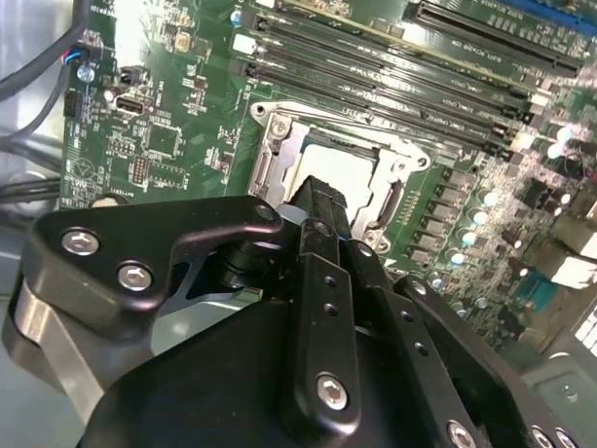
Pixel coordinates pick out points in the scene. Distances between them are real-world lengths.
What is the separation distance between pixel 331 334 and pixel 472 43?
0.182 metres

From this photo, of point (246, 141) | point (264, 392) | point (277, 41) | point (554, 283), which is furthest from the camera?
point (554, 283)

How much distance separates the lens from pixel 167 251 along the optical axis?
8.0cm

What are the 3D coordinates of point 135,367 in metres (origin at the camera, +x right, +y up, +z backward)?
(-0.026, -0.023, -0.062)

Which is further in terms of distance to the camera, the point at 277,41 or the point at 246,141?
the point at 246,141

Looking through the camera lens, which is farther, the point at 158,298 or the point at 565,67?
the point at 565,67

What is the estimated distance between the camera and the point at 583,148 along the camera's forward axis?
0.220 metres

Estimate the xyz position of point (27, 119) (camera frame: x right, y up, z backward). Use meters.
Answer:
(-0.154, 0.059, -0.214)

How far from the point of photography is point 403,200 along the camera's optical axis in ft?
0.756

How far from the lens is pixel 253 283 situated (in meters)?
0.114

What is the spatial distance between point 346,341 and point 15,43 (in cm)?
23.1

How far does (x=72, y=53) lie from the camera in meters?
0.171

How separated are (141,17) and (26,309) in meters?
0.164

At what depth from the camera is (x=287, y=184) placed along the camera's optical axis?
0.216m

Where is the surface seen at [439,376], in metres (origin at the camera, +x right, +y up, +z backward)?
(0.029, -0.031, -0.079)

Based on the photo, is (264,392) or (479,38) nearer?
(264,392)

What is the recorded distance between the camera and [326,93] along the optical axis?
0.200 meters

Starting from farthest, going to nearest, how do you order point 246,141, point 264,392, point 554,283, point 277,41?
point 554,283 > point 246,141 > point 277,41 > point 264,392

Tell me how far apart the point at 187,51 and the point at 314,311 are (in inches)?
6.37

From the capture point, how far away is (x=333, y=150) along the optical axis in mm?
208

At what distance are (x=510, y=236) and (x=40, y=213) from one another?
0.964 feet

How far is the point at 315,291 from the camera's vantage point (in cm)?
8.8

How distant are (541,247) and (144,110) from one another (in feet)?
0.811
